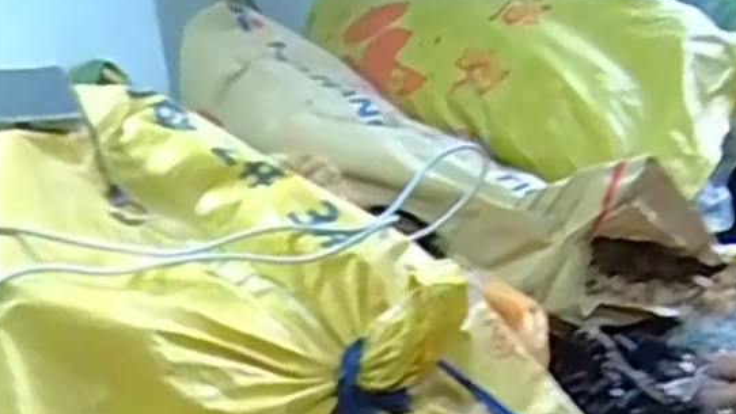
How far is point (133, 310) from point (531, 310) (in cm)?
40.8

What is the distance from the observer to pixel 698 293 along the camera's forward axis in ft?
3.53

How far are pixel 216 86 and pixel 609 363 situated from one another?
0.64 meters

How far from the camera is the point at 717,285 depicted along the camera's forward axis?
1089 mm

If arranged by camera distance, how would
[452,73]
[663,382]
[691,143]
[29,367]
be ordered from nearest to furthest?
[29,367]
[663,382]
[691,143]
[452,73]

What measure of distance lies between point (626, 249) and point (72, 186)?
71.5 centimetres

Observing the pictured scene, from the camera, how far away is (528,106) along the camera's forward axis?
1275mm

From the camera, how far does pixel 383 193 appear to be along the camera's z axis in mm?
1013

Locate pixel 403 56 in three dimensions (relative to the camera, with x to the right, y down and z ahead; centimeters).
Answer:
(5.6, -23.4, 146.2)

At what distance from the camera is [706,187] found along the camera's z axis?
3.658 ft

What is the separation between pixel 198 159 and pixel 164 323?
18.5cm

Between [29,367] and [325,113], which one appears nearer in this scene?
[29,367]

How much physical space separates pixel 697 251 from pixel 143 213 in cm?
68.6

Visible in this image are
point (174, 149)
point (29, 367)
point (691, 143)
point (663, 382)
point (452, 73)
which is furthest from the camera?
point (452, 73)

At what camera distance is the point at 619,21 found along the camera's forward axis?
1286 mm

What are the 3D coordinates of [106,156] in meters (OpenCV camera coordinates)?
(-0.182, -0.035, 0.665)

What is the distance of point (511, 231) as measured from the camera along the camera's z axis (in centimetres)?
94.9

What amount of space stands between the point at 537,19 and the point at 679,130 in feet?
1.10

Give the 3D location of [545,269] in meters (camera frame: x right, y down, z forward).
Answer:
(0.170, 0.060, 0.895)

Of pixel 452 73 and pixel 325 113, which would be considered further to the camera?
pixel 452 73

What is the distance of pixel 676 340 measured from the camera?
39.00 inches

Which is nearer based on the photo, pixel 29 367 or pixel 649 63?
pixel 29 367

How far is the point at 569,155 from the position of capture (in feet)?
4.04
